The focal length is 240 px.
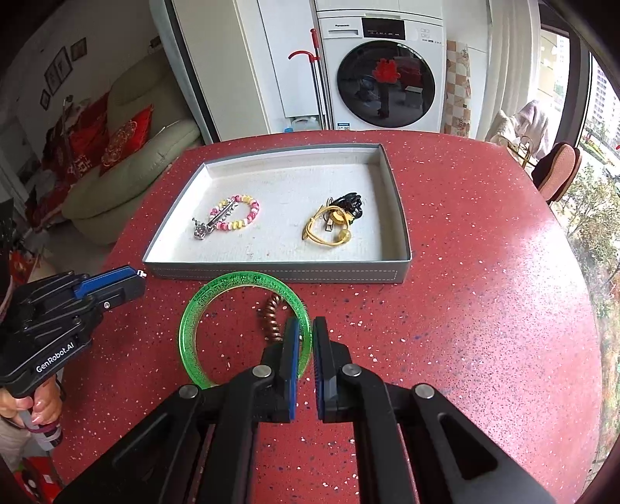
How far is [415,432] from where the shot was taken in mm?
51

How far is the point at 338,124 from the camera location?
1.107 metres

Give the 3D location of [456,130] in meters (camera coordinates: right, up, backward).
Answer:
(0.858, 0.757, -0.977)

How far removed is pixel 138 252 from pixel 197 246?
5.07 inches

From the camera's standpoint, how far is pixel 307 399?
168 millimetres

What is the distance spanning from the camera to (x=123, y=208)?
91.0 centimetres

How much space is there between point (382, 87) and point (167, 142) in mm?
1022

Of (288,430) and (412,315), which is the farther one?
(412,315)

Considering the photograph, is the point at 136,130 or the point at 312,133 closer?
the point at 312,133

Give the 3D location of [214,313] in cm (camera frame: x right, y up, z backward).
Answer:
(-9.0, -4.9, -22.6)

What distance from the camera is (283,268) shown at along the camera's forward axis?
209 mm

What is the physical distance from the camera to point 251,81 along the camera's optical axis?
740 millimetres

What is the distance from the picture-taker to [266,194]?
0.316m

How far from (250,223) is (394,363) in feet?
0.728

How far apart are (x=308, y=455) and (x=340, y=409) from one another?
128mm

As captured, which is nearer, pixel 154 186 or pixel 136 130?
pixel 154 186

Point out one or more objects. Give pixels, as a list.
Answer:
- translucent green glitter bangle (193, 310)

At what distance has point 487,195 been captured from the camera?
0.260m
